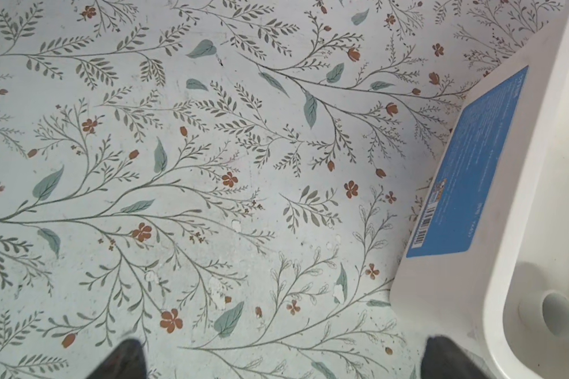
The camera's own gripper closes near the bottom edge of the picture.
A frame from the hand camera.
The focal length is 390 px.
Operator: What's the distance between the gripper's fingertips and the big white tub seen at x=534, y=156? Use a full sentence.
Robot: The separation between the fingertips and the big white tub seen at x=534, y=156 measures 9.4 in.
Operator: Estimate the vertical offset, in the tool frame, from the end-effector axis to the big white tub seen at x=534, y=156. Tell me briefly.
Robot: It's 1.5 in down.
